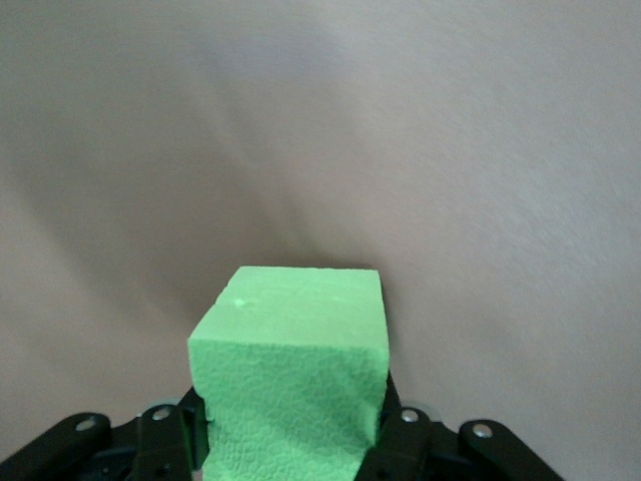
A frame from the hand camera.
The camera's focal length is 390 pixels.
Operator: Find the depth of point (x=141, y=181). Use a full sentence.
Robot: Relative to the camera, point (x=141, y=181) sits at a depth of 17.7 cm.
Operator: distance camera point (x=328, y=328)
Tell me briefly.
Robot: Point (x=328, y=328) lies at roughly 11.9 cm from the camera.
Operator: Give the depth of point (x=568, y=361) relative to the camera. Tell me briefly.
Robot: The camera sees point (x=568, y=361) at a depth of 16.5 cm.
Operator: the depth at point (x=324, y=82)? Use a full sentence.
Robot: The estimated depth of point (x=324, y=82) from the camera is 15.5 cm.
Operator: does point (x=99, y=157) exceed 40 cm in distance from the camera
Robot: no
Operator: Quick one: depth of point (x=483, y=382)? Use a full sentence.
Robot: In this image, the depth of point (x=483, y=382) is roughly 17.3 cm.
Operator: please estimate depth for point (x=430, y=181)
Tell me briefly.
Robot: The camera's distance to point (x=430, y=181) comes out to 15.7 cm.
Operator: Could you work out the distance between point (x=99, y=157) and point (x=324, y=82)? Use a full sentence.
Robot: Measured in 3D, the distance from point (x=99, y=157) to point (x=324, y=82) is 10.9 cm.
